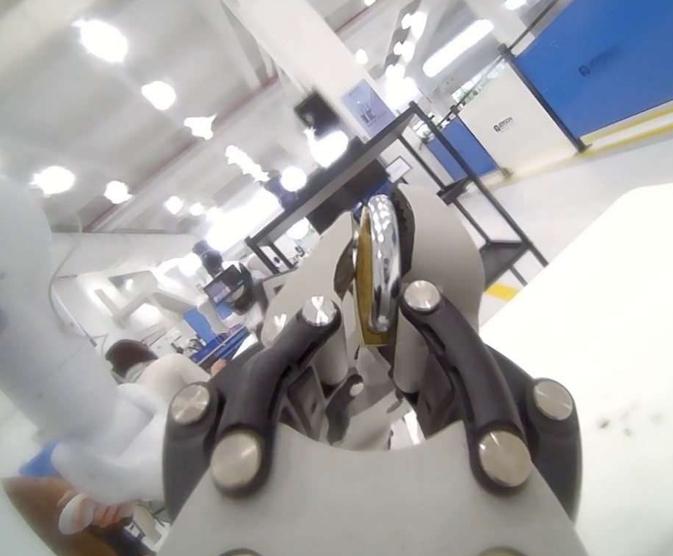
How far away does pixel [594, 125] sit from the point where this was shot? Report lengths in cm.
254.2
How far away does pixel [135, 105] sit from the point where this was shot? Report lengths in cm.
385.4
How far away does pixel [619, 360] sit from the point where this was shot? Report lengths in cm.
35.2
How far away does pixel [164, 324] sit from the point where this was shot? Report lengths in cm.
577.3
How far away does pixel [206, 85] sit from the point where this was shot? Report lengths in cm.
419.1
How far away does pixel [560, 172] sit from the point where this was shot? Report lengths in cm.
290.8
